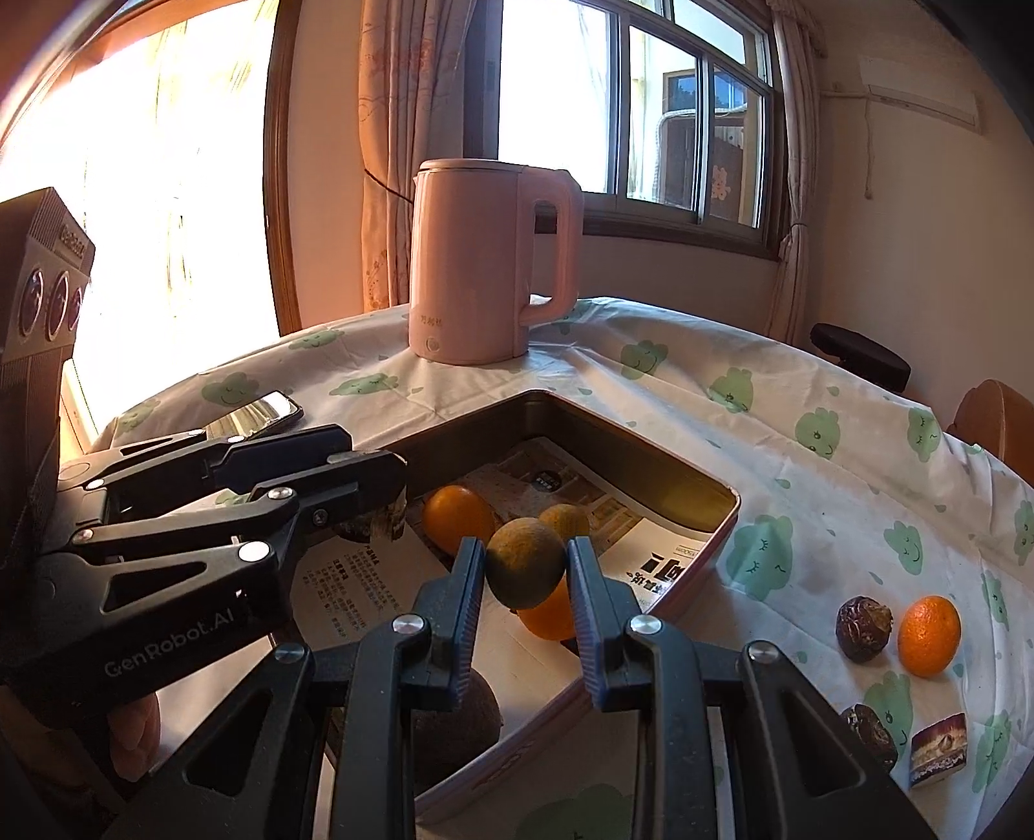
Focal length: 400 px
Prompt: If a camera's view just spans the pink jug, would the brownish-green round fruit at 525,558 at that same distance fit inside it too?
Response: Yes.

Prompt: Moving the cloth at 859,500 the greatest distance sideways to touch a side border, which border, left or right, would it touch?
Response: Left.

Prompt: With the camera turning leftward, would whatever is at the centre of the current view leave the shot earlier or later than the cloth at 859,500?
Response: Later.

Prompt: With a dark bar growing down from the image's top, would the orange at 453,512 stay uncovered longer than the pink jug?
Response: Yes.

